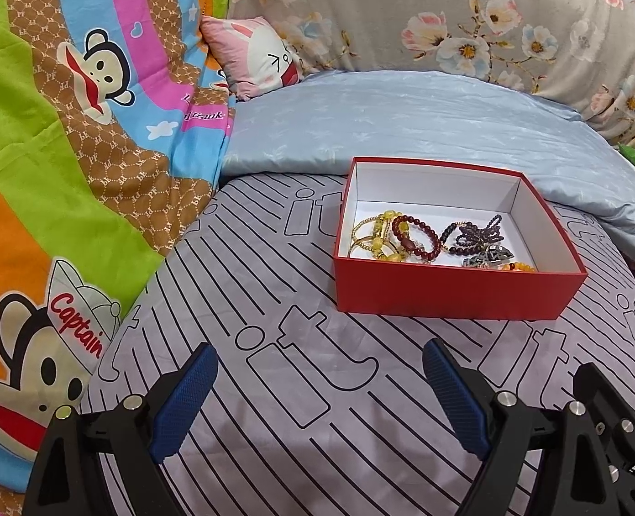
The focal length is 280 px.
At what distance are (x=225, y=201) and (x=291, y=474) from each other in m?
0.362

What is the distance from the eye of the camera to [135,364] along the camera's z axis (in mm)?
210

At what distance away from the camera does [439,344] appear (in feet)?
0.330

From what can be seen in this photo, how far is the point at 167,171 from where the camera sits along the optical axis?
395 mm

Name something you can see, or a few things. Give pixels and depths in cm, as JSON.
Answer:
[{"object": "grey striped bedsheet", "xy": [272, 286], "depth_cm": 27.0}]

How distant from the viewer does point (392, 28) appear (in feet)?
2.475

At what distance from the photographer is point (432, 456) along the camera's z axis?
0.145 metres

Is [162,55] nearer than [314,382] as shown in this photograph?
No

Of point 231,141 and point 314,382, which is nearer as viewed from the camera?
point 314,382

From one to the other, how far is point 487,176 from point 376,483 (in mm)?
344

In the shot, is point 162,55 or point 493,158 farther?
point 162,55

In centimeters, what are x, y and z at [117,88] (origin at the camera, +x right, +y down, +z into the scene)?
(-35.6, -30.4, 33.5)

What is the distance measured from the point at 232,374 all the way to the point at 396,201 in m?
0.281

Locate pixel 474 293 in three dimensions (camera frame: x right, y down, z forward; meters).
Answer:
(0.122, 0.027, 0.193)

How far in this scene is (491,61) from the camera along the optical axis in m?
0.728

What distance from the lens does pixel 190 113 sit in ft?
1.687

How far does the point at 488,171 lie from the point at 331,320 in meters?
0.266

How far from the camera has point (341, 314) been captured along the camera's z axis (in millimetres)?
240
